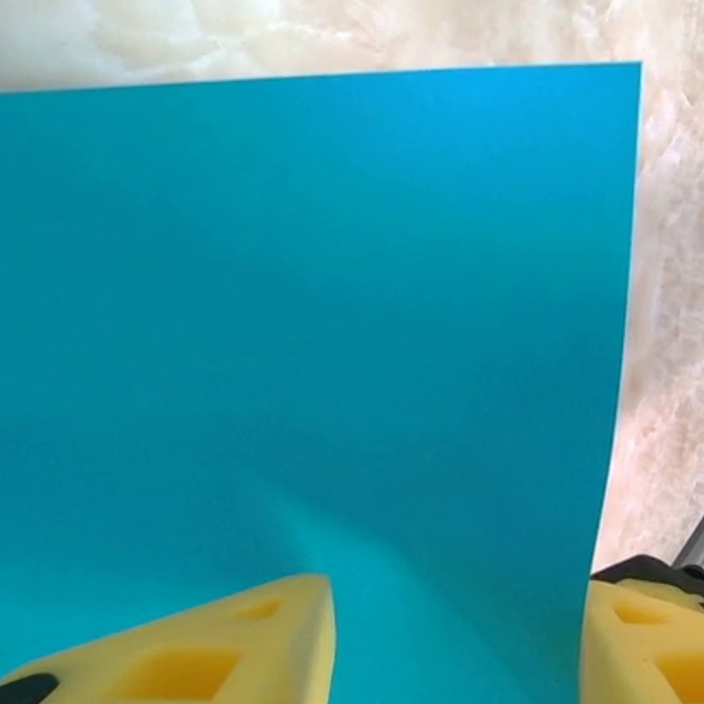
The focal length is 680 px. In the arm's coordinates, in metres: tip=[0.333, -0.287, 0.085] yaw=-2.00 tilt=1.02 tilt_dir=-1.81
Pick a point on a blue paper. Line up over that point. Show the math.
Blue paper: at (242, 335)
Where the gripper would land: (261, 532)
Gap right in the picture ≈ 0.004 m
Gap up in the picture ≈ 0.033 m
Picture right, in the arm's axes = (cos(yaw), sin(yaw)) = (cos(-2.00), sin(-2.00)) = (-0.416, -0.909)
Picture up, in the arm's axes = (-sin(yaw), cos(yaw)) = (0.909, -0.416)
Move = gap right × picture right + gap up × picture up = 0.004 × (-0.416, -0.909) + 0.033 × (0.909, -0.416) = (0.028, -0.017) m
Goal = tip + move = (0.333, -0.287) + (0.028, -0.017) = (0.361, -0.304) m
Length of the move = √(0.028² + (-0.017)²) = 0.033 m
Lined up to begin with (within 0.02 m)? 0.033 ≥ 0.02, so no
